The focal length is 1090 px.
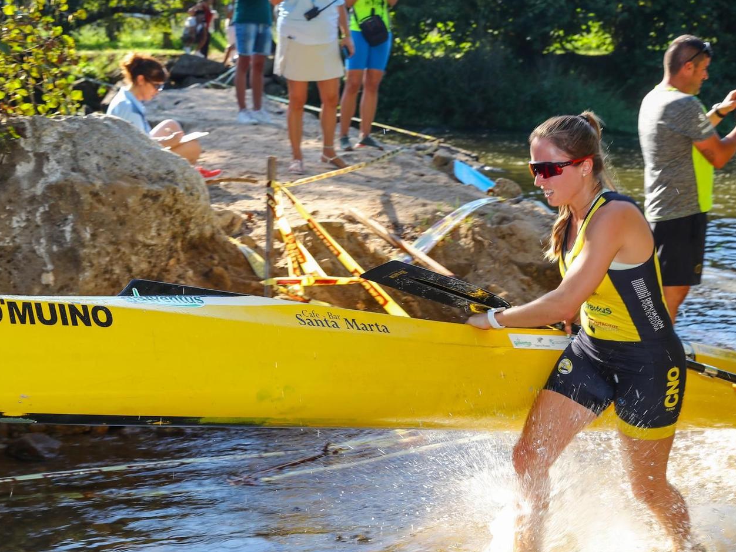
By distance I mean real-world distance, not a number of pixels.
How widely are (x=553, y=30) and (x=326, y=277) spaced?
23764 mm

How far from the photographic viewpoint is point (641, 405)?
12.9 ft

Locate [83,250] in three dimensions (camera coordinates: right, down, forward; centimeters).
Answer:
(-155, -14, 607)

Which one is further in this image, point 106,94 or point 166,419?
point 106,94

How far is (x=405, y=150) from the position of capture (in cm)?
1046

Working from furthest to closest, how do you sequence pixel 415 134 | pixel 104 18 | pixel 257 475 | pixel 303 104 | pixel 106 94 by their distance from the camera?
pixel 104 18 > pixel 106 94 > pixel 415 134 > pixel 303 104 > pixel 257 475

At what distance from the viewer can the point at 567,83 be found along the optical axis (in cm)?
2672

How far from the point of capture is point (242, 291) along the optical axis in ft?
22.6

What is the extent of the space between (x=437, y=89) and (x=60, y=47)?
66.2ft

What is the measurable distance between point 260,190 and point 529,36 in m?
20.3

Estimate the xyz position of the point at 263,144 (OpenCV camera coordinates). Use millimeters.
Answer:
(-989, -1246, 10370)

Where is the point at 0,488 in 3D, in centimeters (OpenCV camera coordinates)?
(-166, 96, 507)

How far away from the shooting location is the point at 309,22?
875 cm

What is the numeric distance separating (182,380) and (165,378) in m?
0.07

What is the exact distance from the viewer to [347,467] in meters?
5.49

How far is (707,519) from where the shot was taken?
15.8ft

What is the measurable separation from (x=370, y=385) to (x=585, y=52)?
29.1 m

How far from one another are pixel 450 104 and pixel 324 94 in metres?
17.5

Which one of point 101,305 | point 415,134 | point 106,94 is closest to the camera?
point 101,305

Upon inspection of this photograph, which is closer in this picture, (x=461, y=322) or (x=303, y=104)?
(x=461, y=322)

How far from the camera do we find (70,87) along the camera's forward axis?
6853 mm

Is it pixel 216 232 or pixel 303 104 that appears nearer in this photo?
pixel 216 232

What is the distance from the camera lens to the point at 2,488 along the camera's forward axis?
508 cm
